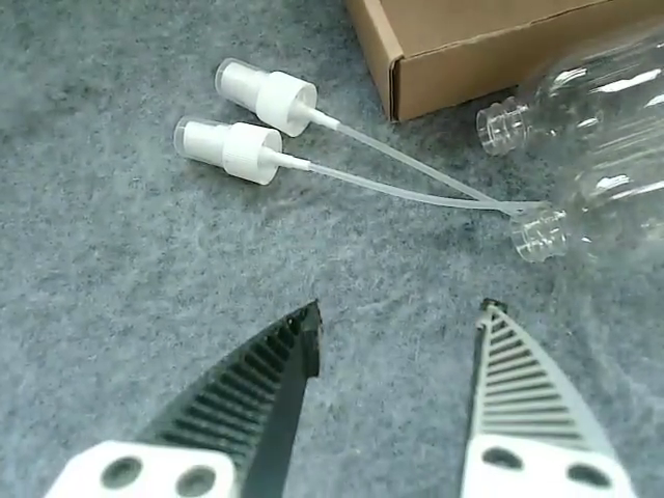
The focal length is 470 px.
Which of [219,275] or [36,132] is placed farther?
[36,132]

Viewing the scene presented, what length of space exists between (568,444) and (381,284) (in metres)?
0.108

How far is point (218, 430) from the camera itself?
88 mm

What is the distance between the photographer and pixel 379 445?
0.168 meters

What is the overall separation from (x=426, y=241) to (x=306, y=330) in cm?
8.1

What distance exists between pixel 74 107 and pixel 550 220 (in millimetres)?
215

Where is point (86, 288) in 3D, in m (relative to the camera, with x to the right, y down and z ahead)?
(-0.103, 0.017, 0.198)

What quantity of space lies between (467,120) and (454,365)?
0.331ft

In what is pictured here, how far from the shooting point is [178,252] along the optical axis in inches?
7.78

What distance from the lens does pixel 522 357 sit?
0.103 metres

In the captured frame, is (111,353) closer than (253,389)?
No

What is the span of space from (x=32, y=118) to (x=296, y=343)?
0.193 m

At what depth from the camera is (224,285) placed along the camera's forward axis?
0.628ft

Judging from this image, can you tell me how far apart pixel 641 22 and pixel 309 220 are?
0.472 feet

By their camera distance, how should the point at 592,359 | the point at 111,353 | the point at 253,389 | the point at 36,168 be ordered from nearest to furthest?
the point at 253,389 < the point at 592,359 < the point at 111,353 < the point at 36,168

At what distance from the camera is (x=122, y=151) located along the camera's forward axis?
21.5 centimetres

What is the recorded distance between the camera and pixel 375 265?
186 millimetres

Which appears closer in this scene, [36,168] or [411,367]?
[411,367]

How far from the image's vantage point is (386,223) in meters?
0.190

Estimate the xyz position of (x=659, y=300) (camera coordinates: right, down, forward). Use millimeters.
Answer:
(119, 18, 170)

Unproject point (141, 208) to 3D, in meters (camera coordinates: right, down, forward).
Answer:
(-0.083, -0.018, 0.206)

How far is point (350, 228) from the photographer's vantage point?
0.191 m

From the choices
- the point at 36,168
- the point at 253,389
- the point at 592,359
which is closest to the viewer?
the point at 253,389
